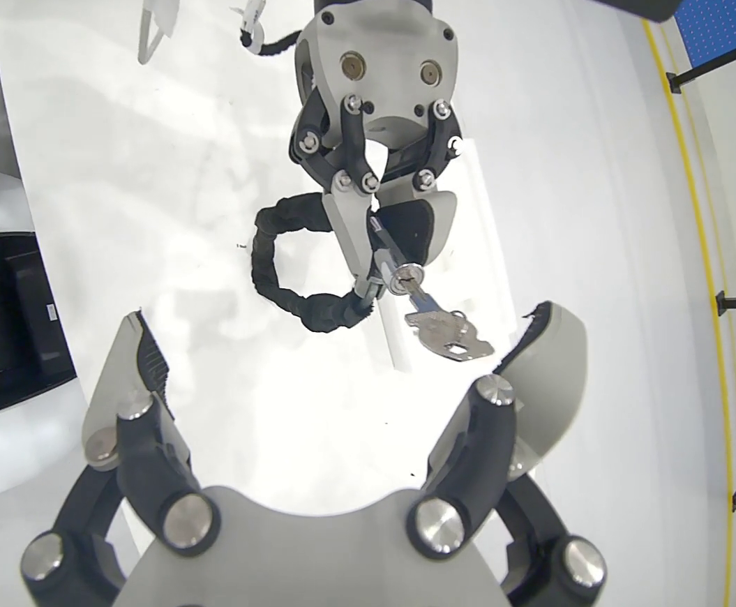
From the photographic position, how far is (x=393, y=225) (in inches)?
7.04

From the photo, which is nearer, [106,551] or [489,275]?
[106,551]

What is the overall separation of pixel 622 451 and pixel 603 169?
1432 millimetres

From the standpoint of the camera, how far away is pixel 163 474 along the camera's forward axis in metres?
0.064

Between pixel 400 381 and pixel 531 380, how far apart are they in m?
0.424

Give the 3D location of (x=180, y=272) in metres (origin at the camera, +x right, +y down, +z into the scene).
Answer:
(-0.223, -0.036, 0.370)

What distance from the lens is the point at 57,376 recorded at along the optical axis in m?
0.548

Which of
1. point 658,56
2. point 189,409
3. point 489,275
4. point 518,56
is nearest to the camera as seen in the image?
point 189,409

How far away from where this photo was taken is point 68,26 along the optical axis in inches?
12.13

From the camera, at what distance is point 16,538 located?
692mm

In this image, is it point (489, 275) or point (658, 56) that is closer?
point (489, 275)

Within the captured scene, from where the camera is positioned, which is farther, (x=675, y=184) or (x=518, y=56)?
(x=675, y=184)

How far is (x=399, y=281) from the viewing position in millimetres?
166

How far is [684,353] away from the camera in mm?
2071

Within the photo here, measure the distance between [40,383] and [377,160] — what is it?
0.695m

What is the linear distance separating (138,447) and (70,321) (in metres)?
0.368

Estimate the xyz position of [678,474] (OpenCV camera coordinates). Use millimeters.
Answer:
(1842, 1015, 2031)

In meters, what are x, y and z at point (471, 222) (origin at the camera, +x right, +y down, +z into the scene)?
(0.155, -0.122, 0.522)

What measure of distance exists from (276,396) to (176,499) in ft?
1.253

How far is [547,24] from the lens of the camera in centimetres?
158.5

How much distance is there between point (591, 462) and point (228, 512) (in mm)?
2052

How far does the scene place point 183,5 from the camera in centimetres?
36.5

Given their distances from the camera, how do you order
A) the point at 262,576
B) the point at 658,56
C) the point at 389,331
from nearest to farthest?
1. the point at 262,576
2. the point at 389,331
3. the point at 658,56
